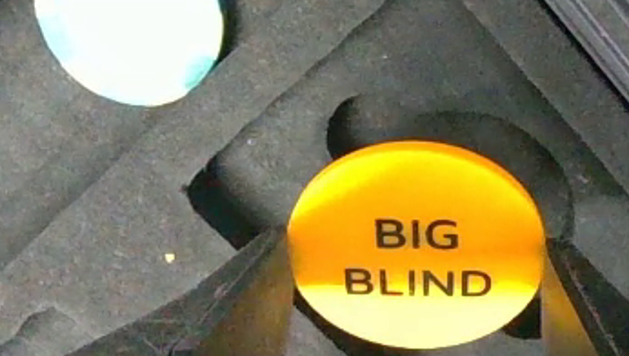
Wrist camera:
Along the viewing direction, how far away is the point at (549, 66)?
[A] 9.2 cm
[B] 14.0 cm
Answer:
[B] 14.0 cm
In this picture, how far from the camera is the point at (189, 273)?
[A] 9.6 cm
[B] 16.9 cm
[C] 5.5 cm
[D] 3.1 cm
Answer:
[B] 16.9 cm
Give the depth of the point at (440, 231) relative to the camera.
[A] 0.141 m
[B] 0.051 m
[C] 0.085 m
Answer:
[A] 0.141 m
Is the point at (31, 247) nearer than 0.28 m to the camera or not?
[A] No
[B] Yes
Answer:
[B] Yes
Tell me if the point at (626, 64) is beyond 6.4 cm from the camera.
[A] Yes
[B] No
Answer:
[A] Yes
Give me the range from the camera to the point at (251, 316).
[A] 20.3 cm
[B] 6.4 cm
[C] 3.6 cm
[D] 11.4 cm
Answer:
[D] 11.4 cm
